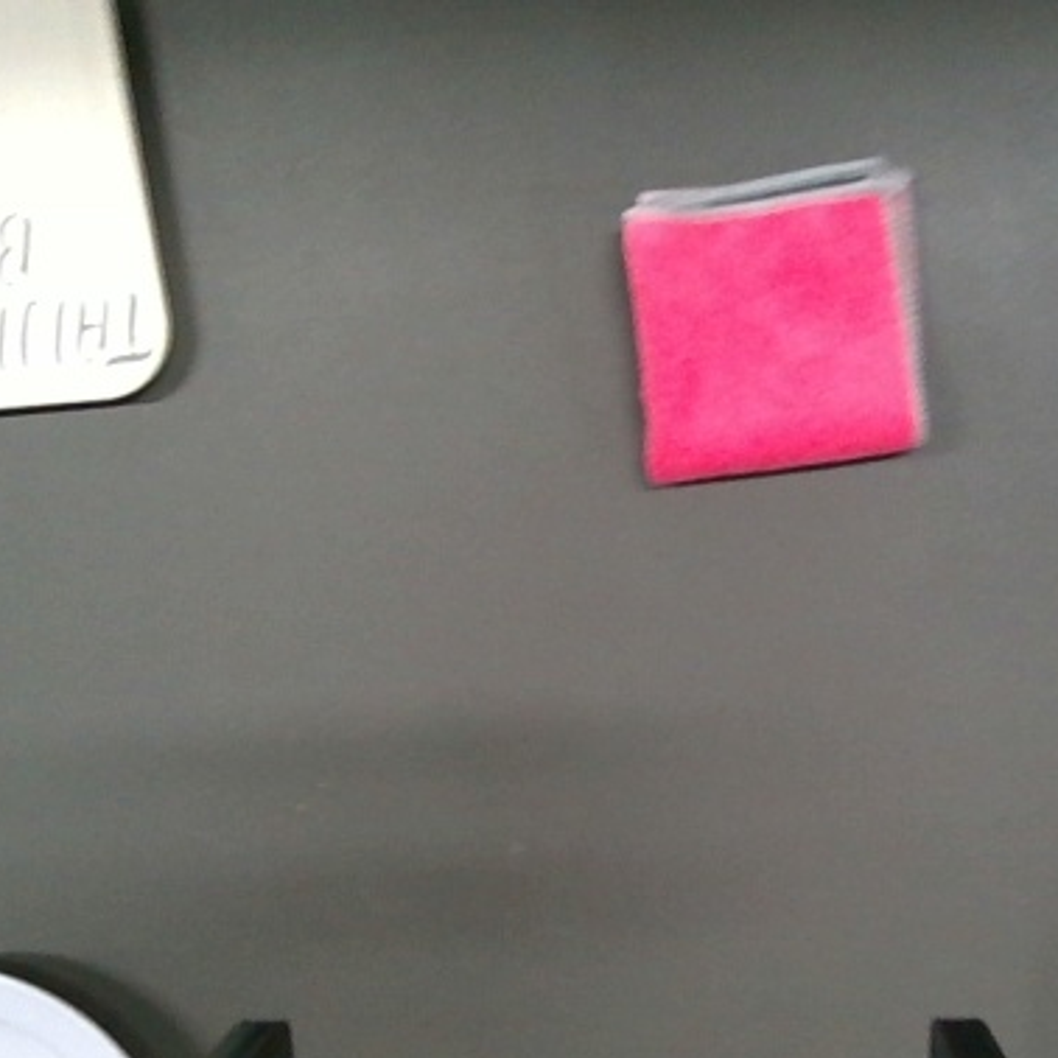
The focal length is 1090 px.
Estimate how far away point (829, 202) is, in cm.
45.2
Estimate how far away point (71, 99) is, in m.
0.480
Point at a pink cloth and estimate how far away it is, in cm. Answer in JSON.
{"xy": [771, 286], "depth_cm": 46.0}
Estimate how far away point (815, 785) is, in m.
0.526
